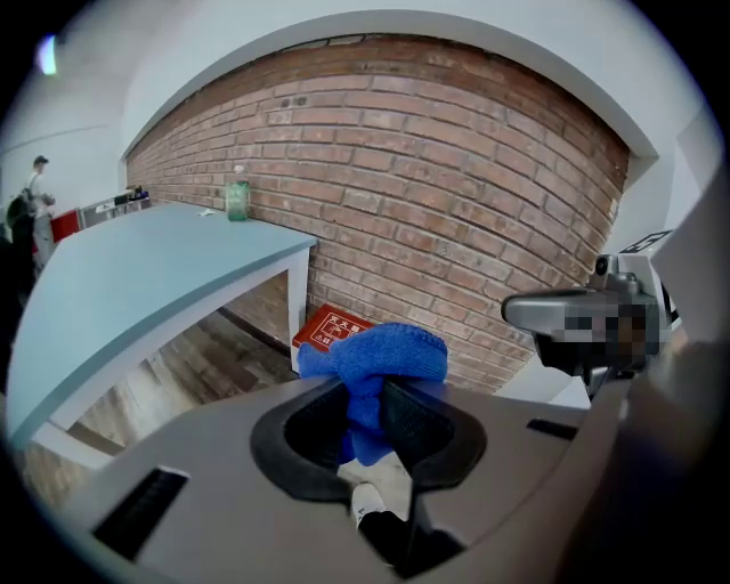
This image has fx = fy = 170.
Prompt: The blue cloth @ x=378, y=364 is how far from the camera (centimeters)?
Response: 8 cm

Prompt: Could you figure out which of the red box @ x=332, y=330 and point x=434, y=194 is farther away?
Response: The red box @ x=332, y=330

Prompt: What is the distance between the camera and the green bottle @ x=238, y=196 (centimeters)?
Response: 48 cm

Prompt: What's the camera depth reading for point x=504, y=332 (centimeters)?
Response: 50 cm

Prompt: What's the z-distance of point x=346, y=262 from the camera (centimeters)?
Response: 58 cm

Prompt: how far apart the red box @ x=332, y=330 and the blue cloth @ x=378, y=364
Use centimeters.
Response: 47 cm

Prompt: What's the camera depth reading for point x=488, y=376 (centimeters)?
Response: 60 cm

